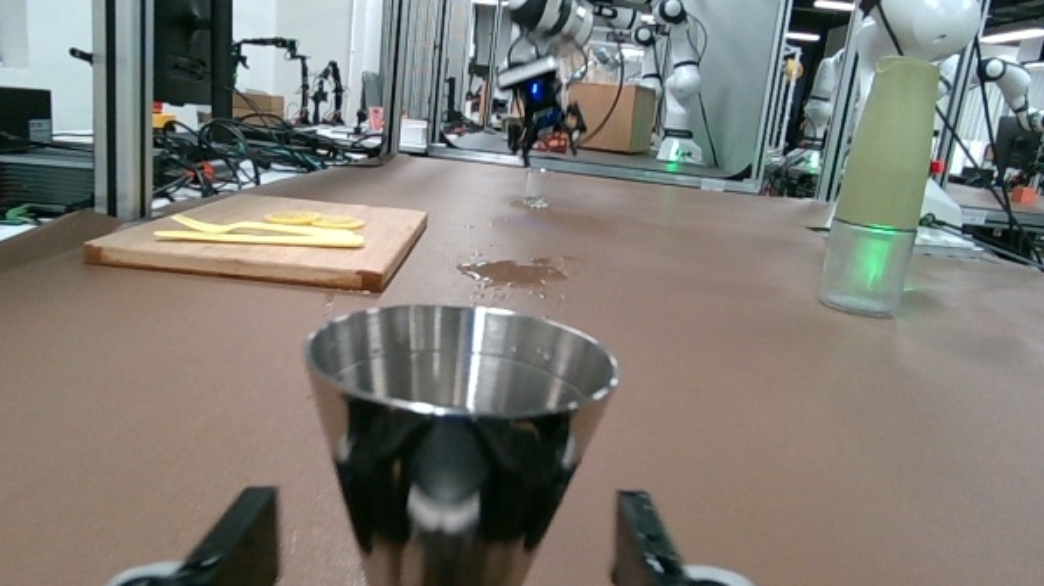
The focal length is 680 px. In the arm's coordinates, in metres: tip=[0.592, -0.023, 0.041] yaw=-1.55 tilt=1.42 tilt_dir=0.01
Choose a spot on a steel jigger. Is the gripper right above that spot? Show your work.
Steel jigger: at (459, 466)
Going straight down, the gripper lands: below the image
Offset right in the image ~ 0.002 m
Offset up in the image ~ -0.060 m (as if seen from straight overhead; perspective puts the point's pixel above the landing spot)
Image right, in the arm's axes = (cos(yaw), sin(yaw)) = (cos(-1.55), sin(-1.55)) = (0.021, -1.000)
Image up, in the arm's axes = (-sin(yaw), cos(yaw)) = (1.000, 0.021)
Move = offset right * image right + offset up * image up = 0.002 * (0.021, -1.000) + (-0.060) * (1.000, 0.021) = (-0.060, -0.003) m
New position = tip + move = (0.592, -0.023) + (-0.060, -0.003) = (0.532, -0.026) m
Distance to move = sqrt((-0.060)**2 + (-0.003)**2) = 0.060 m
Lined up (within 0.02 m)? 0.060 >= 0.02, so no
